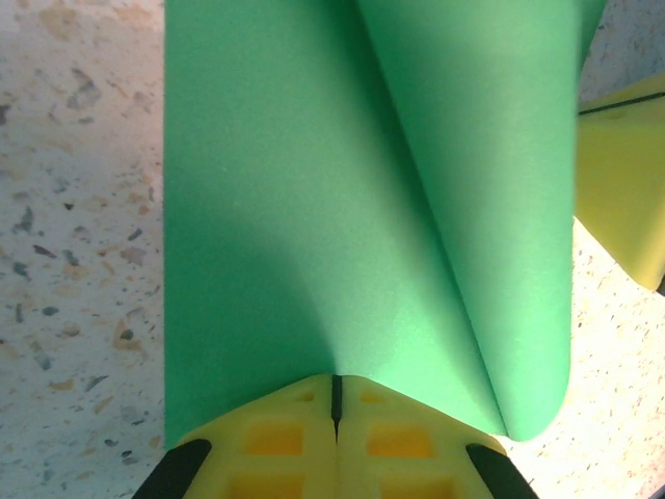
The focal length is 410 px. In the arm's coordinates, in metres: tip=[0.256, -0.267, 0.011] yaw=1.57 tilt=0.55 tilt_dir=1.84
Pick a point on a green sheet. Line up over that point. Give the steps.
Green sheet: pixel (343, 165)
Where the gripper would land: (332, 391)
Gap right in the image ≈ 0.002 m
Gap up in the image ≈ 0.053 m
Image right, in the arm's axes = (cos(yaw), sin(yaw)) = (cos(1.57), sin(1.57)) = (0.001, 1.000)
Image up, in the arm's axes = (-sin(yaw), cos(yaw)) = (-1.000, 0.001)
Move = gap right * image right + gap up * image up = 0.002 * (0.001, 1.000) + 0.053 * (-1.000, 0.001) = (-0.053, 0.002) m
New position = tip + move = (0.256, -0.267) + (-0.053, 0.002) = (0.203, -0.265) m
Distance to move = sqrt((-0.053)^2 + 0.002^2) = 0.053 m
Lined up to begin with (within 0.02 m)? 0.053 >= 0.02, so no
